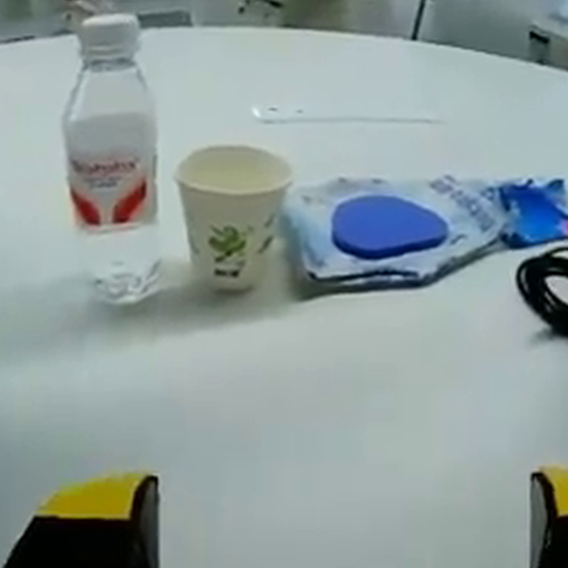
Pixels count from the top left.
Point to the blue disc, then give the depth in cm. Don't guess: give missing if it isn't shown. (388, 226), 40cm
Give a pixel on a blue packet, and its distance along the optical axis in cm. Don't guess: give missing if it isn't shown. (533, 208), 49cm
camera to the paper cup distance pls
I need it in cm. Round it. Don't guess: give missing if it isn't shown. Approximately 27cm
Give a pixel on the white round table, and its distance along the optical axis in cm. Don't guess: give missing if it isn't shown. (355, 411), 26cm
